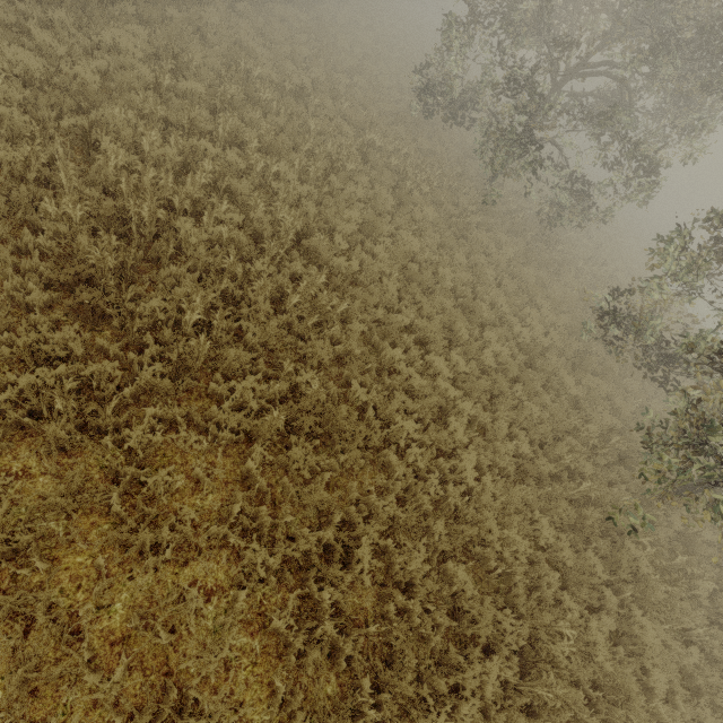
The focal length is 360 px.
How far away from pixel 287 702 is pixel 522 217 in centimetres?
1884

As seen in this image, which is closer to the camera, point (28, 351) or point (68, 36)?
point (28, 351)

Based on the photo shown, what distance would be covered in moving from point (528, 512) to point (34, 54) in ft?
44.7

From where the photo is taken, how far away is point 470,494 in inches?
273

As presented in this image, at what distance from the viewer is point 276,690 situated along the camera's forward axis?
4.00 m

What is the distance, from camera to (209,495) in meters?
4.77

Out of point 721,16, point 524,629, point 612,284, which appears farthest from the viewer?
point 612,284

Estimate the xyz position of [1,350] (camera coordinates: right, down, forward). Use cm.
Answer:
(-428, -13, 430)

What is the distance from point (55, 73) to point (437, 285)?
963 centimetres

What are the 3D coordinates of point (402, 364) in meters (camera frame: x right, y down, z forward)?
(0.80, 0.06, 7.04)

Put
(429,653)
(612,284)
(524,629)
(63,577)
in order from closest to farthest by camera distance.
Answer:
(63,577) < (429,653) < (524,629) < (612,284)

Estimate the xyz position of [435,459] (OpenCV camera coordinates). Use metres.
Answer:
(1.44, 1.90, 7.01)

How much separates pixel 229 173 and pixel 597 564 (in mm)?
11296

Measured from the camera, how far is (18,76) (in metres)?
6.88

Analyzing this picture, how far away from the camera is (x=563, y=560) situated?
6656mm

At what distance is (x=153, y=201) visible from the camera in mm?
6230

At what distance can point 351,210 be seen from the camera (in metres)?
9.45

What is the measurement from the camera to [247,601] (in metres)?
4.34

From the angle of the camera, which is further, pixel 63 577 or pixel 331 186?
pixel 331 186

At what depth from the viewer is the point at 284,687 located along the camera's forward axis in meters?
3.94

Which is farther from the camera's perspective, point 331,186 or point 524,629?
point 331,186

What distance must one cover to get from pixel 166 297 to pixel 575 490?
9020 mm

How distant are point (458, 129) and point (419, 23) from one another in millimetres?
31051
